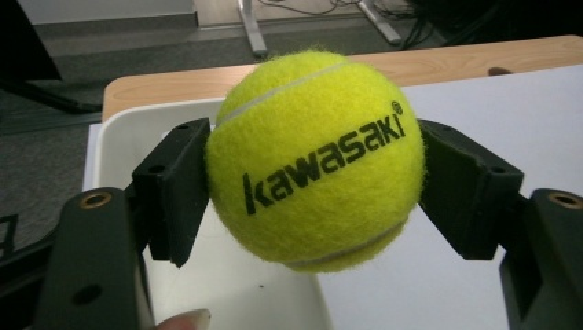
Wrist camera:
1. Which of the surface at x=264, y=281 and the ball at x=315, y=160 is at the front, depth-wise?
the ball at x=315, y=160
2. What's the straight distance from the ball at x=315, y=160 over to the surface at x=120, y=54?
about 64.8in
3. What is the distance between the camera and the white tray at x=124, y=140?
about 7.3in
